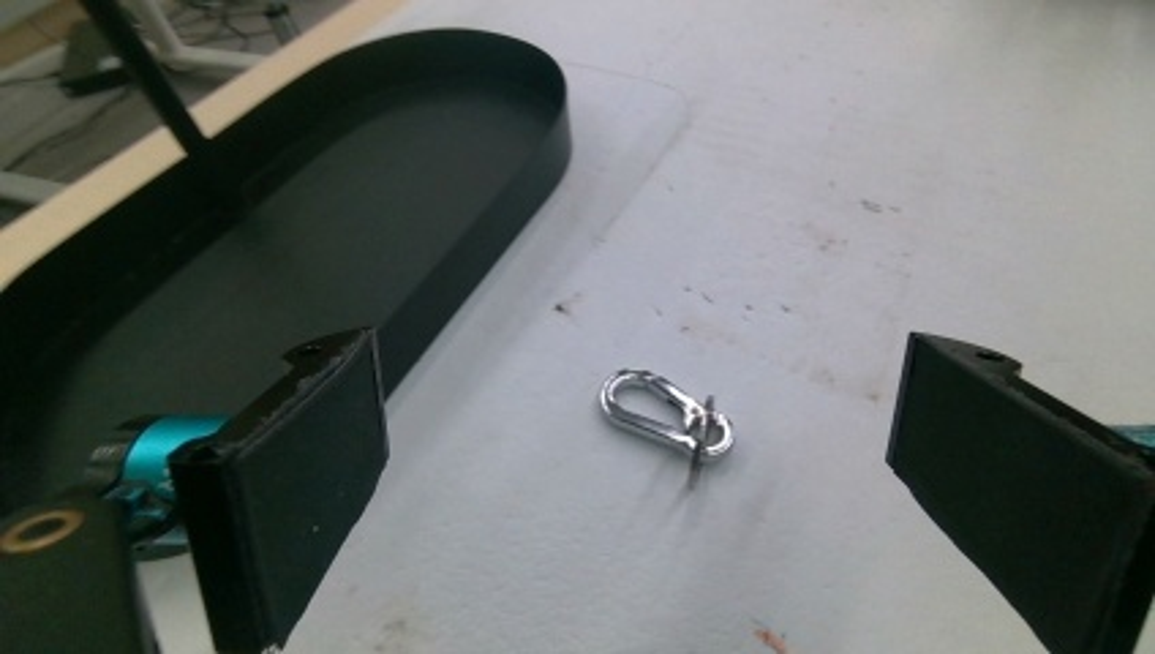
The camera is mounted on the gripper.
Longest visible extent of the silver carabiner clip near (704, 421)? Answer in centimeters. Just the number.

4.7

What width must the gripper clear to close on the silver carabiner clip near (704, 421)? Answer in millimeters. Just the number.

20

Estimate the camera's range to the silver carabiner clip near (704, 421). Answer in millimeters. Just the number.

202

